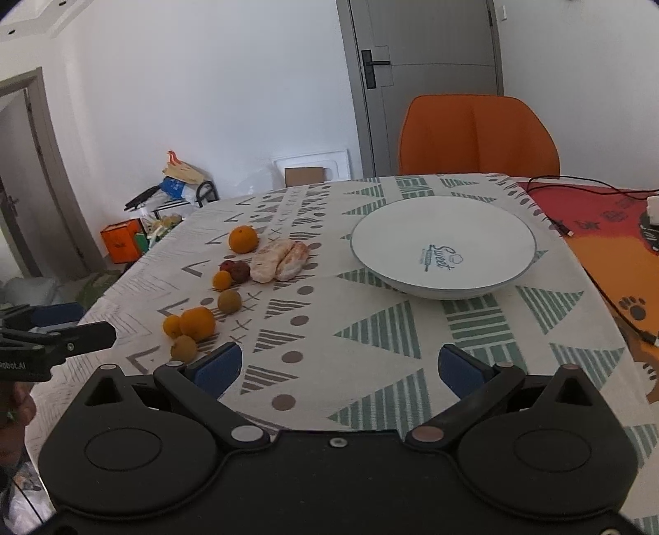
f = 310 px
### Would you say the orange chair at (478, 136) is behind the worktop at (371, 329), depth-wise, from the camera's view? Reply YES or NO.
YES

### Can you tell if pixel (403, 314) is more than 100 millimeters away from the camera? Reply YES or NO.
YES

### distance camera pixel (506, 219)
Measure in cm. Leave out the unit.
33.0

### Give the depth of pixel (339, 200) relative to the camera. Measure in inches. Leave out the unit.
20.8

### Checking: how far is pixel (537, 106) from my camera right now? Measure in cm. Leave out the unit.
102.8

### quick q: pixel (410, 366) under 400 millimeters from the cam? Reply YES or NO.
YES

